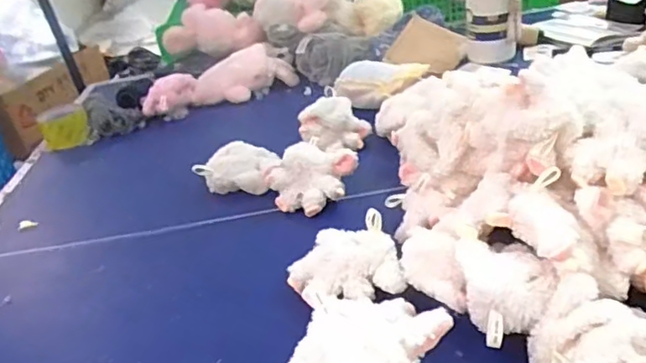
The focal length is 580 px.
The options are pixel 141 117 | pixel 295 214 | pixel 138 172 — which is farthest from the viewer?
pixel 141 117

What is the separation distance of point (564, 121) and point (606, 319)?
198mm

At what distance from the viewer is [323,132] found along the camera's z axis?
90.6cm

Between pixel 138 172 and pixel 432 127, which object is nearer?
pixel 432 127

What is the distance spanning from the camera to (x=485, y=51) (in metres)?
1.154

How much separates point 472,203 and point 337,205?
0.233 m

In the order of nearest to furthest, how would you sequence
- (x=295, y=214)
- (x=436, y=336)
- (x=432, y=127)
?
(x=436, y=336) → (x=432, y=127) → (x=295, y=214)

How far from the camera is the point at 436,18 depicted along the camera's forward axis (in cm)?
133.1

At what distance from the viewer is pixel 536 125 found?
57.3cm

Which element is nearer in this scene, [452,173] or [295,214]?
[452,173]

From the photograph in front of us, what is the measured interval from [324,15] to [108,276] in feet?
2.474

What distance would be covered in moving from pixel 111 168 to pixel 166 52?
1.608 ft

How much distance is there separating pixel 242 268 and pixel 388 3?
771mm

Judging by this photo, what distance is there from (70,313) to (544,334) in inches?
20.91

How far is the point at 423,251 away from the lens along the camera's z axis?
1.945 feet

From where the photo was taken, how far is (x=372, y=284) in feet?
2.001

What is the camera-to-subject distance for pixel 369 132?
952mm

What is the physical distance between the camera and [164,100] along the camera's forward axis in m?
1.145

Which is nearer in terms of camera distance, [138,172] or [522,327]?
[522,327]

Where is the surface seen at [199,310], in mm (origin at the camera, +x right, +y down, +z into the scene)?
(-142, 149, 666)

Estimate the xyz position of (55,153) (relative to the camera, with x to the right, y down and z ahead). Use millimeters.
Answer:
(-488, -48, 1098)

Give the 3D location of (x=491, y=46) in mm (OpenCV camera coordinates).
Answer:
(331, -263, 1147)

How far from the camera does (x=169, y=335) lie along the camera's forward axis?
0.629 m
